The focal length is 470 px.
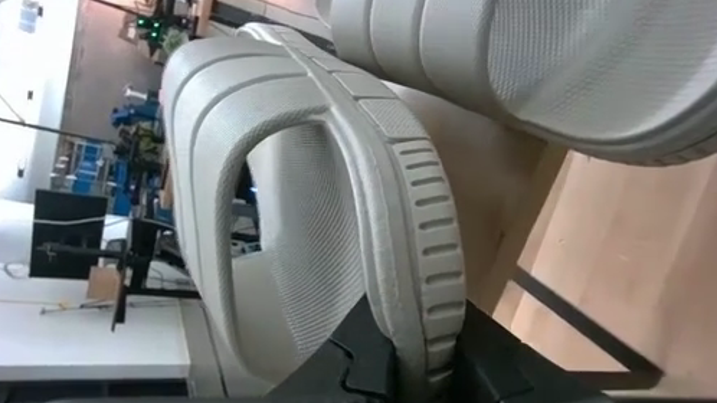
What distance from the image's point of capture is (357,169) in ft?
0.28

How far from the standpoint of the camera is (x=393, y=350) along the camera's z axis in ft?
0.24

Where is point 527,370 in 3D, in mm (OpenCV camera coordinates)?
(24, 24, 63)

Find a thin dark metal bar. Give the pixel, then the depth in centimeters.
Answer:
(582, 328), 28.5 centimeters

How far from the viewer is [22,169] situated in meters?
3.68

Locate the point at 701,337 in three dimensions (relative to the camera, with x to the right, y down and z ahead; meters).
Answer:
(0.175, 0.069, 0.225)

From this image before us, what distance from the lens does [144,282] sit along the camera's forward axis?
8.743 ft

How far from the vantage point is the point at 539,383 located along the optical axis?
60mm

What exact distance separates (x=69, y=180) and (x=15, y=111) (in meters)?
0.60

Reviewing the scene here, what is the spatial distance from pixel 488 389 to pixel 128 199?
10.724 feet

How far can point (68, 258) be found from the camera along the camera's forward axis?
242.3 cm

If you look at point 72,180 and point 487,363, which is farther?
point 72,180

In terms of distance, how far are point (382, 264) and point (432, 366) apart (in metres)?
0.02

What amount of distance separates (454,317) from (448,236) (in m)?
0.01

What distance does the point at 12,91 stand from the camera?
351.9 cm

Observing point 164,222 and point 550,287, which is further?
point 164,222

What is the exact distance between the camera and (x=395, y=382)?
7.4 centimetres

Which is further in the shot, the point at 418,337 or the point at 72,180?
the point at 72,180
